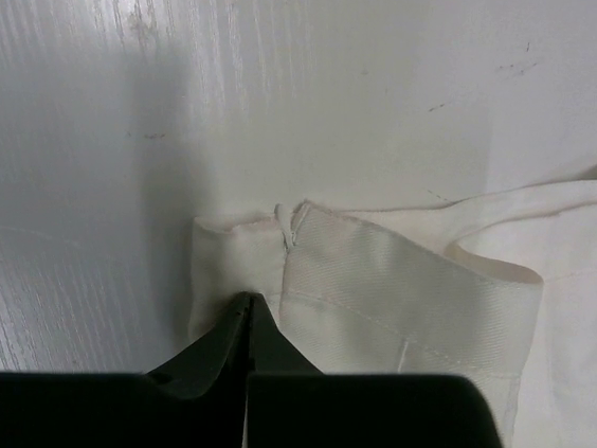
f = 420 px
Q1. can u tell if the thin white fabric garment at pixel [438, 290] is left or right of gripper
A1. right

